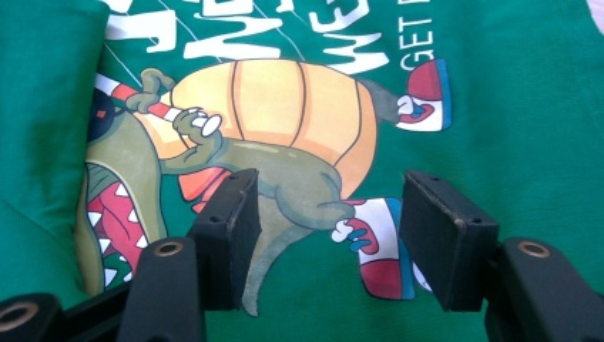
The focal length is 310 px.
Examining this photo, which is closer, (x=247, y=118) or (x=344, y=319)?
(x=344, y=319)

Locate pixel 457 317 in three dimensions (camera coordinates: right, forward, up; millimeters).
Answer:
(54, 106, -50)

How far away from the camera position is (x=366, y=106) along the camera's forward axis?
13.8 cm

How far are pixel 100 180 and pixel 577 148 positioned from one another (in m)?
0.203

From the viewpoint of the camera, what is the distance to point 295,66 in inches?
5.68

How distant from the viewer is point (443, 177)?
0.127m

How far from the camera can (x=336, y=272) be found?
111 millimetres

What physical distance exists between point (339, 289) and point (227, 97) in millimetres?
92

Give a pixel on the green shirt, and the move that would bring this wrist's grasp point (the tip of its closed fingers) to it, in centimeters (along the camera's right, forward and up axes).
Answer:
(497, 107), offset (8.1, 2.9, 3.6)

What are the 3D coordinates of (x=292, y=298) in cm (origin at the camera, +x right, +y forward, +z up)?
(-0.3, 10.8, -4.4)

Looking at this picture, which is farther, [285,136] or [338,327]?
[285,136]

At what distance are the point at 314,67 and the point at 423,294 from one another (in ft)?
0.345

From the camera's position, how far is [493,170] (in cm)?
13.0

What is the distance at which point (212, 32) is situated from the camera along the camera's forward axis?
0.150 m

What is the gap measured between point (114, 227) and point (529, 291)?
126mm

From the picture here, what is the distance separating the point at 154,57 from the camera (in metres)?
0.144

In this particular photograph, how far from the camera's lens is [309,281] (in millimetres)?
110

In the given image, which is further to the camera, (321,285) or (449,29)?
(449,29)
